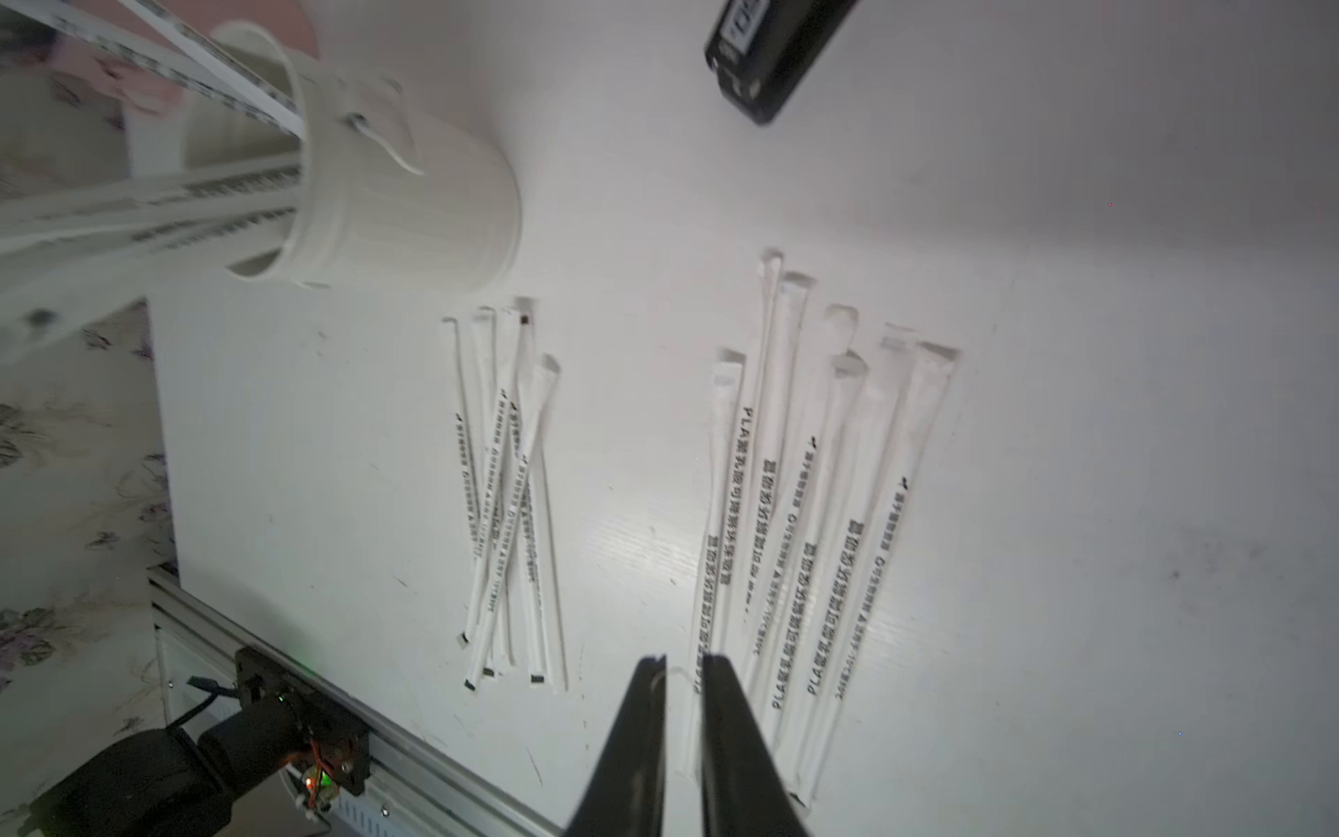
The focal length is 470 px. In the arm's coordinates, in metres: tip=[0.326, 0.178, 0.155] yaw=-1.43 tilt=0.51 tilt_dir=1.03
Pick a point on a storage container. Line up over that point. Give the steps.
Storage container: pixel (407, 209)
Going straight down, the gripper lands at: (798, 482)
Error right in the image ≈ -0.172 m
Error up in the image ≈ 0.118 m
Image right, in the arm's axes = (cos(yaw), sin(yaw)) = (cos(-1.43), sin(-1.43)) = (0.140, -0.990)
Image up, in the arm's axes = (-sin(yaw), cos(yaw)) = (0.990, 0.140)
Move = error right × image right + error up × image up = -0.172 × (0.140, -0.990) + 0.118 × (0.990, 0.140) = (0.093, 0.187) m
New position = tip + move = (0.326, 0.178) + (0.093, 0.187) = (0.419, 0.365) m
Length of the move = √(0.093² + 0.187²) = 0.209 m
Already lined up (within 0.02 m)? 0.209 ≥ 0.02, so no
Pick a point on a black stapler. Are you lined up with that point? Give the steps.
Black stapler: pixel (776, 51)
Going straight down, the gripper lands at: (798, 482)
Error right in the image ≈ -0.013 m
Error up in the image ≈ 0.172 m
Image right, in the arm's axes = (cos(yaw), sin(yaw)) = (cos(-1.43), sin(-1.43)) = (0.140, -0.990)
Image up, in the arm's axes = (-sin(yaw), cos(yaw)) = (0.990, 0.140)
Move = error right × image right + error up × image up = -0.013 × (0.140, -0.990) + 0.172 × (0.990, 0.140) = (0.168, 0.037) m
New position = tip + move = (0.326, 0.178) + (0.168, 0.037) = (0.494, 0.215) m
Length of the move = √(0.168² + 0.037²) = 0.172 m
Lined up (within 0.02 m)? 0.172 ≥ 0.02, so no
